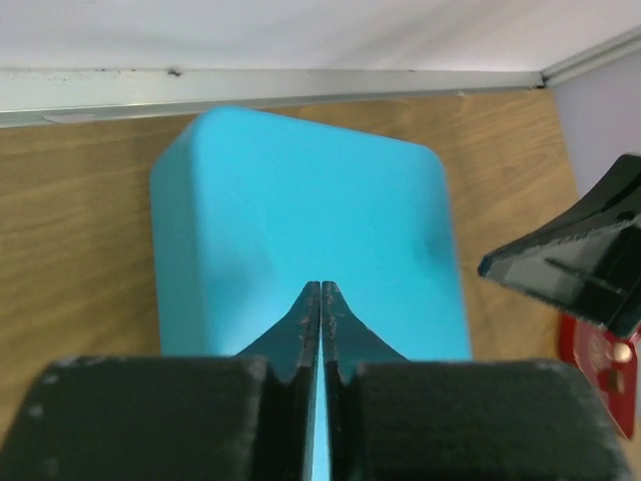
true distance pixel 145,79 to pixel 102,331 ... 15.3 cm
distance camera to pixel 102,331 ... 18.8 cm
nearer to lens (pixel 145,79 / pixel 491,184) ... Pixel 145,79
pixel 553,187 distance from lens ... 57.7 cm
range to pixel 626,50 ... 59.0 cm
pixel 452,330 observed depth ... 25.2 cm
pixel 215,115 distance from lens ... 16.9 cm
